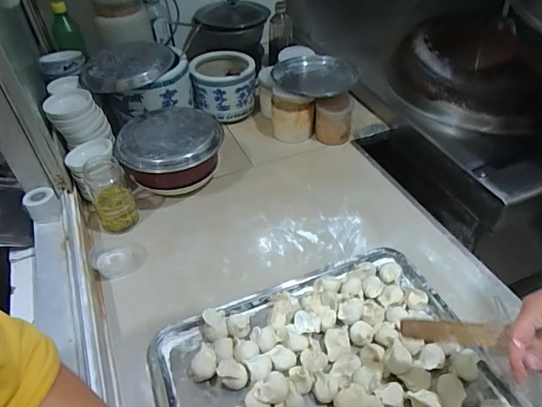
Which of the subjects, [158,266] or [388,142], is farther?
[388,142]

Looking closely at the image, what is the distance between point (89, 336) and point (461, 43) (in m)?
1.213

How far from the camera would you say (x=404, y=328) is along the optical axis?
0.480 m

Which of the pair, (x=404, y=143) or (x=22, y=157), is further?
(x=404, y=143)

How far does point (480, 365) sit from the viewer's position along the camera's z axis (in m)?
0.549

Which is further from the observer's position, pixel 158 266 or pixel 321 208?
pixel 321 208

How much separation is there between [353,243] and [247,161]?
32.0cm

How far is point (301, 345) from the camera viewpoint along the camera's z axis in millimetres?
573

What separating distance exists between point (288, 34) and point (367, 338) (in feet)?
3.066

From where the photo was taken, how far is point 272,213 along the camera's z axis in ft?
2.577

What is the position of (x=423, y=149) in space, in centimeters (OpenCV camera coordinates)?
(34.1, -12.0, 91.0)

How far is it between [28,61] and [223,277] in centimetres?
59.3

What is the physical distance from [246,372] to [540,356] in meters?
0.344

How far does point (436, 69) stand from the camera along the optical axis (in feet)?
3.392

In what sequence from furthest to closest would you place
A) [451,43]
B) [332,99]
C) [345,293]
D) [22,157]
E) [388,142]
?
[451,43] > [388,142] > [332,99] > [22,157] > [345,293]

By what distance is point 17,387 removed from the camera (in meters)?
0.300

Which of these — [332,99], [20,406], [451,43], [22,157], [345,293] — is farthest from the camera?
[451,43]

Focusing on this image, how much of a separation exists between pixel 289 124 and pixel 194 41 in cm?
31.1

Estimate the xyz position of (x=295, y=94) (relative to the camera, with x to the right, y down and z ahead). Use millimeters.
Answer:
(54, -237, 889)

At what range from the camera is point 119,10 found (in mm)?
854

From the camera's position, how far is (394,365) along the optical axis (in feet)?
1.785

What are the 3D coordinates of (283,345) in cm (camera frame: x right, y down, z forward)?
(1.8, 20.0, 57.6)

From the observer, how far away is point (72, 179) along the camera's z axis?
30.21 inches
